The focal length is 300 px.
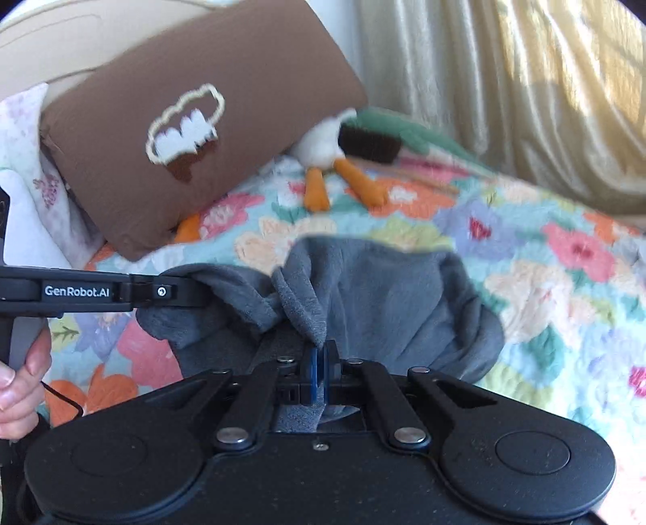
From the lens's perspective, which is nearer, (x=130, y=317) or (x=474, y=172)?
(x=130, y=317)

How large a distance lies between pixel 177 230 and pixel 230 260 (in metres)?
0.145

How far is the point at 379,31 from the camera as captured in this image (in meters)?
0.728

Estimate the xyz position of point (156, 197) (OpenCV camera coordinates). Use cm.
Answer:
(-24.4, -12.3, 39.2)

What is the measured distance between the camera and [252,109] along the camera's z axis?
44.7cm

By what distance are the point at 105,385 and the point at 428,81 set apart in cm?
105.3

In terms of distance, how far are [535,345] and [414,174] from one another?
0.424m

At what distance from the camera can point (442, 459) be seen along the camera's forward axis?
1.89 inches

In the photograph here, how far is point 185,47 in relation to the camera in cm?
34.9

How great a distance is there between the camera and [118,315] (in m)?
0.320

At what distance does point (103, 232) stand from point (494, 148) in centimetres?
100.8

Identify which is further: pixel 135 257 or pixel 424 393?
pixel 135 257

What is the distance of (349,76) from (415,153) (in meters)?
0.244

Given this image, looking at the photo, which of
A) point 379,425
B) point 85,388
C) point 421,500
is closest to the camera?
point 421,500

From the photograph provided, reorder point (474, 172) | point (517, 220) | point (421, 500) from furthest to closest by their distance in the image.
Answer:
1. point (474, 172)
2. point (517, 220)
3. point (421, 500)

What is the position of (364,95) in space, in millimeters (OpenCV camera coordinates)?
(108, -448, 626)

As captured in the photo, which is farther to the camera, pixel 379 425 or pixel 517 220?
pixel 517 220

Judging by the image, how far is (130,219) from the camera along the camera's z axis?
1.251 ft

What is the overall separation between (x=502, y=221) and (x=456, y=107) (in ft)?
1.820

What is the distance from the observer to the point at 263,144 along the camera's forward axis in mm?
498

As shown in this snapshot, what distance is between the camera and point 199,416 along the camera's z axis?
0.064 metres

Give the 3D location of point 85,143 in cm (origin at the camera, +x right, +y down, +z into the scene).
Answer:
(-35.1, -20.5, 31.5)

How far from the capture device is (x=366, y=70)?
0.848 meters
